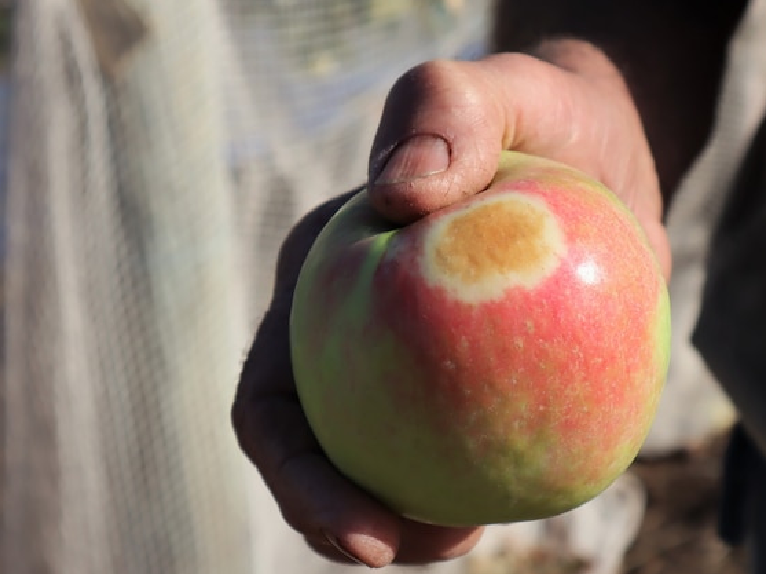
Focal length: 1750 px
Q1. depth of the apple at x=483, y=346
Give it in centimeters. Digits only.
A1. 36.0

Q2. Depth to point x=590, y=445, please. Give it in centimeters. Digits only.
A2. 37.7

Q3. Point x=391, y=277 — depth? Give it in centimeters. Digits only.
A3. 36.3

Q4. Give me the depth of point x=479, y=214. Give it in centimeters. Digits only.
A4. 37.0

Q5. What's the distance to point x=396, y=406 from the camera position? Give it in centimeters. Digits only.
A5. 36.3

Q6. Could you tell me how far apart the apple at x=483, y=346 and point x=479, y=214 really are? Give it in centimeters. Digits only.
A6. 3.0

